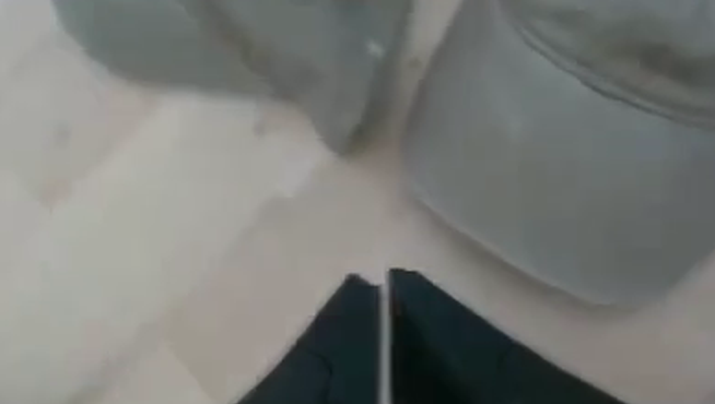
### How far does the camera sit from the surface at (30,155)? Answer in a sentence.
From the lens, the surface at (30,155) is about 33.4 centimetres away.

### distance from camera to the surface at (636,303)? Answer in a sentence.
The surface at (636,303) has a depth from the camera of 25.6 centimetres.

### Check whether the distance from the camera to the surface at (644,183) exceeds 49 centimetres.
No

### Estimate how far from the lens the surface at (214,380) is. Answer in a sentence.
The camera is separated from the surface at (214,380) by 28.8 centimetres.

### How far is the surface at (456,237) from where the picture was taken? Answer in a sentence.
The distance between the lens and the surface at (456,237) is 27.8 centimetres.

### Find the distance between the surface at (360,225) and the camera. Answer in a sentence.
Seen from the camera, the surface at (360,225) lies at a depth of 28.8 centimetres.

